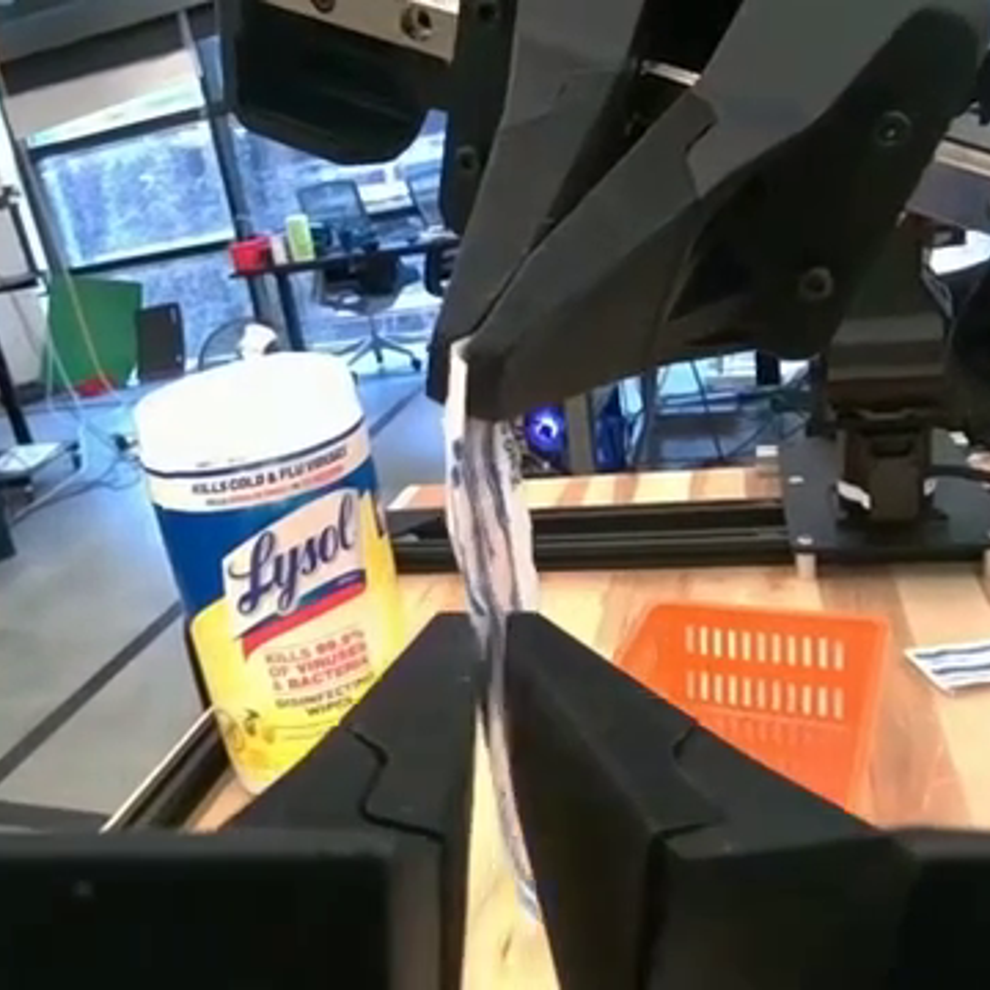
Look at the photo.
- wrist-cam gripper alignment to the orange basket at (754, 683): Right by 16.2 cm and down by 18.2 cm.
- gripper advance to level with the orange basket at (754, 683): 29.3 cm.
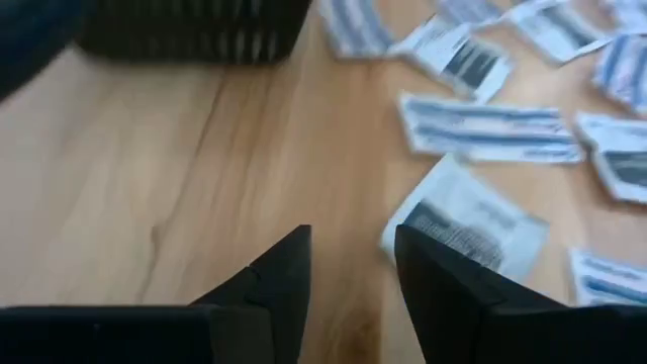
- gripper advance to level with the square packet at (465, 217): 2.0 cm.
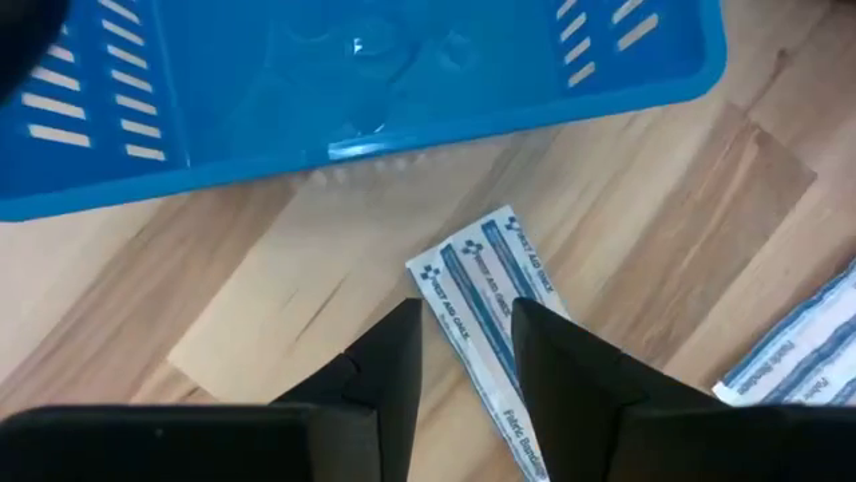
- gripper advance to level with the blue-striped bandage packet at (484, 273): 3.4 cm.
